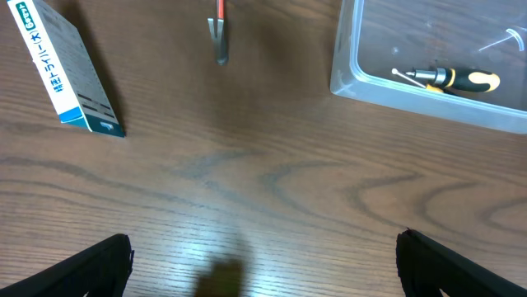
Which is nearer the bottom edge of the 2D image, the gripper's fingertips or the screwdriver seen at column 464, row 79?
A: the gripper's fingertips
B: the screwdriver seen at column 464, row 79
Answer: A: the gripper's fingertips
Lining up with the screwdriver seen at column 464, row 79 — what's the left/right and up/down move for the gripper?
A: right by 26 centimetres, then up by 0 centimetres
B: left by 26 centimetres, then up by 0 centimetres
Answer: A: right by 26 centimetres, then up by 0 centimetres
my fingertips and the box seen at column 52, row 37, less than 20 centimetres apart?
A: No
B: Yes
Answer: A: No
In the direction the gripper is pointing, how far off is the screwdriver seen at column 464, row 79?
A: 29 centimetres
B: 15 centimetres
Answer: A: 29 centimetres
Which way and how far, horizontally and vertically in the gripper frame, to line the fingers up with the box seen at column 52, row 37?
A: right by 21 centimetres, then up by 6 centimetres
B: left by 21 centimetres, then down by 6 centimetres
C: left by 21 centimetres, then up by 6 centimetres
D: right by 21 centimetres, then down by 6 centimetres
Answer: C: left by 21 centimetres, then up by 6 centimetres
